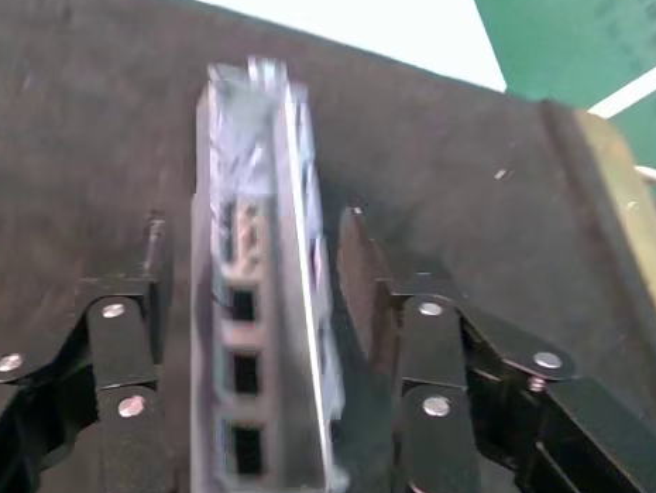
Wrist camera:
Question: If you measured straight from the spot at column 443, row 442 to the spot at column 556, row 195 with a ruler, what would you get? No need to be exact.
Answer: 25 centimetres

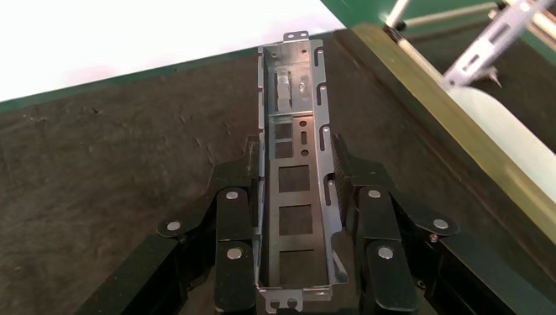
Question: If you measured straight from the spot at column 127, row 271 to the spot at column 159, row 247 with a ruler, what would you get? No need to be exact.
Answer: 1 centimetre

